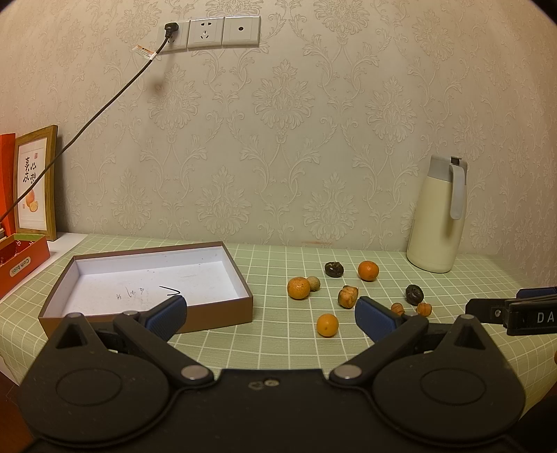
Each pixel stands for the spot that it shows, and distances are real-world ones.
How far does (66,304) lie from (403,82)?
34.54 inches

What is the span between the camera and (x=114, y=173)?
23.65 inches

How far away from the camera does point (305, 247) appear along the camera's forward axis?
63.3 centimetres

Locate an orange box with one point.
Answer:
(21, 258)

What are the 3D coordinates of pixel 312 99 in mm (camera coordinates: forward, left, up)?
(538, -90, 319)

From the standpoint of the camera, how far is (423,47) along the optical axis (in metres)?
0.462

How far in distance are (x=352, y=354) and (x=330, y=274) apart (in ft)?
0.697

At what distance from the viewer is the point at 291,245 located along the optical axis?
2.187ft

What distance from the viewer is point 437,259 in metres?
0.517

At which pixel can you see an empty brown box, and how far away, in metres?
[146, 279], 0.454 metres

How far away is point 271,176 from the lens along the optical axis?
1.989ft

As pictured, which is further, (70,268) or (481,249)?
(481,249)

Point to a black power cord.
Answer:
(104, 108)

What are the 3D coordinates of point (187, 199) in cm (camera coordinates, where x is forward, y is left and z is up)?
(62.7, 21.7, 9.4)

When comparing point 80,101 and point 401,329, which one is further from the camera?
point 80,101

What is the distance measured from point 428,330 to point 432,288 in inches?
18.97

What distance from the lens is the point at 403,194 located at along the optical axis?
0.611 meters

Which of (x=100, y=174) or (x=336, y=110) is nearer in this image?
(x=336, y=110)

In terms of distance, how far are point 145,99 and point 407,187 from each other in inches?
28.09

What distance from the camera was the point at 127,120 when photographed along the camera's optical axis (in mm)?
551
